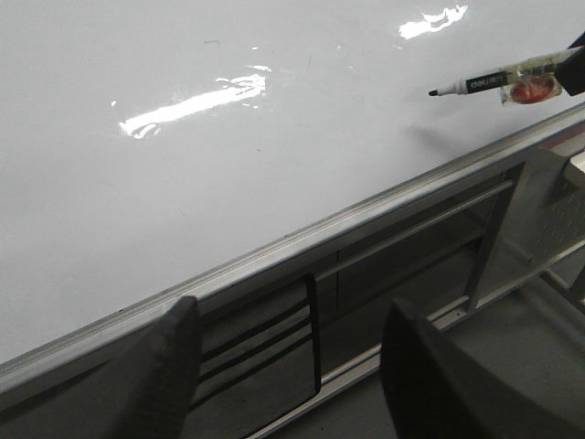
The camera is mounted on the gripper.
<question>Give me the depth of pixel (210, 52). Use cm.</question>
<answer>about 33.1 centimetres</answer>
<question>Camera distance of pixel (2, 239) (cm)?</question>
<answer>about 29.6 centimetres</answer>
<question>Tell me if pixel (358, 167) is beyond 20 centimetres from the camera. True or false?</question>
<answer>true</answer>
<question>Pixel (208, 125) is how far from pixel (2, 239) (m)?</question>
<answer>about 0.155 metres</answer>
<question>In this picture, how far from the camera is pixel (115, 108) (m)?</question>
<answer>about 0.312 metres</answer>
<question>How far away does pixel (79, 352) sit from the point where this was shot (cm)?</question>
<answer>about 31.7 centimetres</answer>
